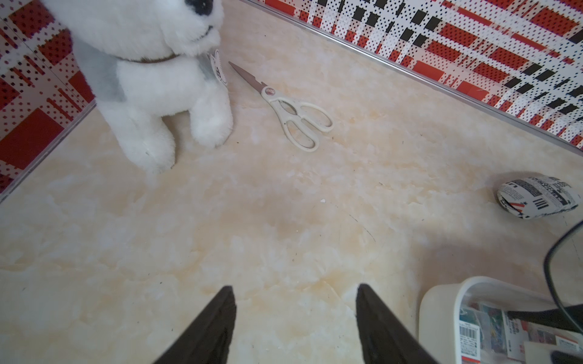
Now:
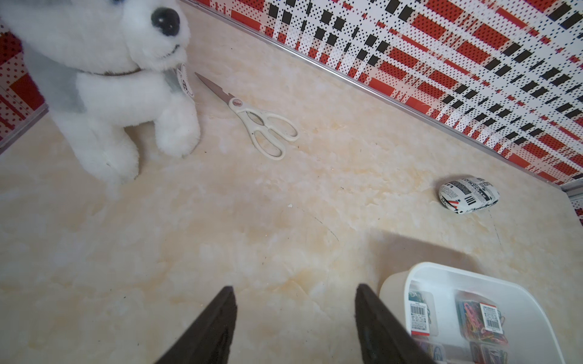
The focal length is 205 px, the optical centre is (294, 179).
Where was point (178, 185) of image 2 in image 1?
[211, 176]
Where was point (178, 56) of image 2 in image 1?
[211, 38]
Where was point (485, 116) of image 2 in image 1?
[563, 101]
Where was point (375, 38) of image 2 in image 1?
[424, 14]
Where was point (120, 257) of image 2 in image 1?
[157, 244]
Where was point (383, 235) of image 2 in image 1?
[428, 238]
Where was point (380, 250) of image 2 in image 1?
[424, 255]
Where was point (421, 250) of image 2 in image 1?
[474, 259]
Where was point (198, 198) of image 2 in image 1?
[230, 189]
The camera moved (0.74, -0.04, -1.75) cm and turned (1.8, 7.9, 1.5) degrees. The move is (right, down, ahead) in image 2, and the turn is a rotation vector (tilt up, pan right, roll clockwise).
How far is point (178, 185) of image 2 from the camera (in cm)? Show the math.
In image 1: (211, 176)
Lens distortion: small
Corrected for the turn = (211, 176) rotated by (-1.8, -7.9, -1.5) degrees = (176, 185)
Disparity in x = 176 - 178 = -2 px, too small to triangulate
Depth by eye ~ 26.4 cm
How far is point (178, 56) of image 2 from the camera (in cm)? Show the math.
In image 1: (211, 38)
Lens distortion: small, but non-square pixels can throw off triangulation
Depth by eye ~ 17.2 cm
